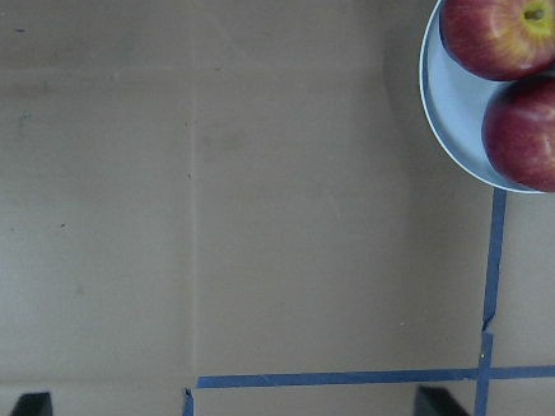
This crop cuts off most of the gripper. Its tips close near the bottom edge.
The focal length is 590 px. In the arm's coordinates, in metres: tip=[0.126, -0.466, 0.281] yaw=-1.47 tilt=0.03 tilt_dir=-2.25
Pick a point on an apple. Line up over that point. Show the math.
Apple: pixel (512, 12)
Going straight down, the gripper lands at: (194, 224)
Error right in the image ≈ 0.191 m
Error up in the image ≈ 0.138 m
Image right, in the arm's axes = (cos(yaw), sin(yaw)) = (cos(-1.47), sin(-1.47)) = (0.101, -0.995)
Image up, in the arm's axes = (-sin(yaw), cos(yaw)) = (0.995, 0.101)
Move = error right * image right + error up * image up = 0.191 * (0.101, -0.995) + 0.138 * (0.995, 0.101) = (0.157, -0.176) m
Goal = tip + move = (0.126, -0.466) + (0.157, -0.176) = (0.283, -0.642) m
Length of the move = sqrt(0.157^2 + (-0.176)^2) = 0.236 m
Lined up already (within 0.02 m)? 0.236 >= 0.02, so no
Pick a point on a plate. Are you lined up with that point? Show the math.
Plate: pixel (456, 96)
Going straight down, the gripper lands at: (194, 224)
Error right in the image ≈ 0.190 m
Error up in the image ≈ 0.091 m
Image right, in the arm's axes = (cos(yaw), sin(yaw)) = (cos(-1.47), sin(-1.47)) = (0.101, -0.995)
Image up, in the arm's axes = (-sin(yaw), cos(yaw)) = (0.995, 0.101)
Move = error right * image right + error up * image up = 0.190 * (0.101, -0.995) + 0.091 * (0.995, 0.101) = (0.110, -0.180) m
Goal = tip + move = (0.126, -0.466) + (0.110, -0.180) = (0.236, -0.646) m
Length of the move = sqrt(0.110^2 + (-0.180)^2) = 0.211 m
Lined up (within 0.02 m)? 0.211 >= 0.02, so no
